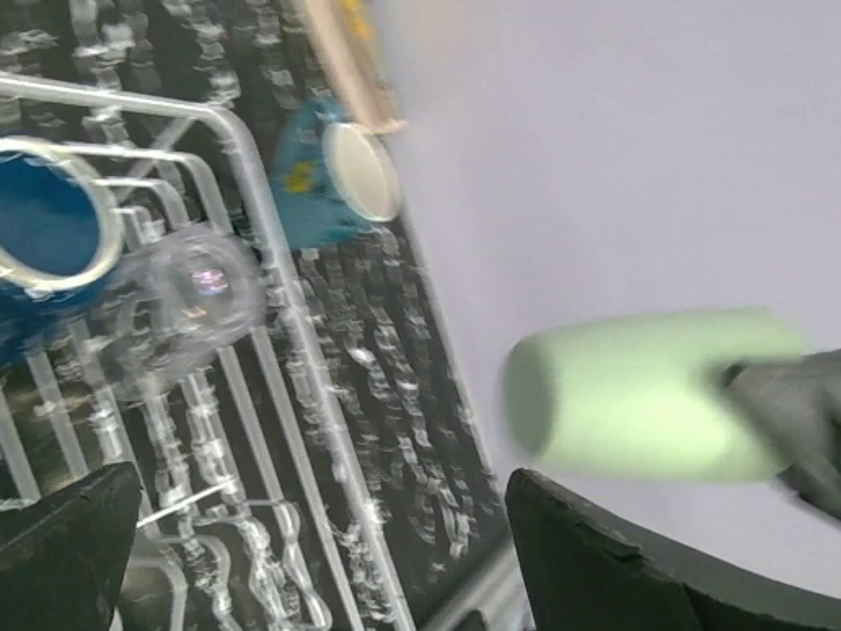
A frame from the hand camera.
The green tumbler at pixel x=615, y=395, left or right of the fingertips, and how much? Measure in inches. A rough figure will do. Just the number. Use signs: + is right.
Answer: 4
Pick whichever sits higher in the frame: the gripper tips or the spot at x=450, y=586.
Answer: the gripper tips
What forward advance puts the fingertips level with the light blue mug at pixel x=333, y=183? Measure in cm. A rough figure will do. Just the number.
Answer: 34
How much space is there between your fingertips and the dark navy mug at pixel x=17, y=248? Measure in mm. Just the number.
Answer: 193
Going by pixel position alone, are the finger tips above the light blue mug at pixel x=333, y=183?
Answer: no
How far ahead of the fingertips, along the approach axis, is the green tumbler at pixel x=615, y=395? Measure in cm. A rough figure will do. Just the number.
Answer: 8
